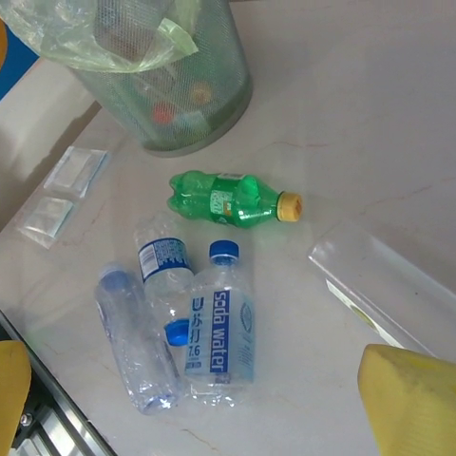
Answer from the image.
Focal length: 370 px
Using the usual image convention with the origin at the top-left corner, which has a smaller row index: the blue cap seen at 177,330 or the green bottle seen at 238,199? Return JSON.

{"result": "the green bottle"}

If a gradient fades the image to black at its top edge, which of the blue cap seen at 177,330 or the green bottle seen at 238,199 would be dimmed more? Return JSON.

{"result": "the green bottle"}

